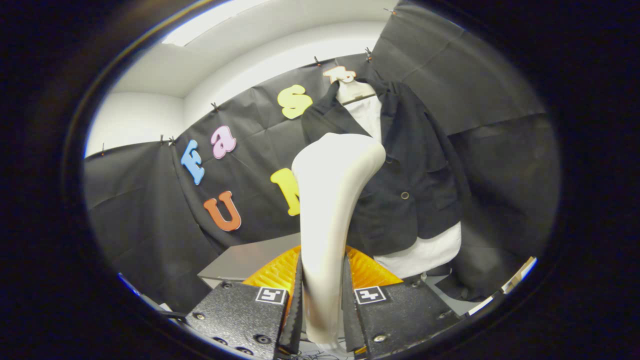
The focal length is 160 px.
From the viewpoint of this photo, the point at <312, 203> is 5.0 in away.
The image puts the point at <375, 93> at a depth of 17.2 in.
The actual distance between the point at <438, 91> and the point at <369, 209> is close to 25.2 in.
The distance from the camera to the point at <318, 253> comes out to 4.3 in.
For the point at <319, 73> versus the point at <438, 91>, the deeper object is the point at <319, 73>.
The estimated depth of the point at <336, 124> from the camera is 17.5 in.
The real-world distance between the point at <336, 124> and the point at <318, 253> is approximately 16.6 in.
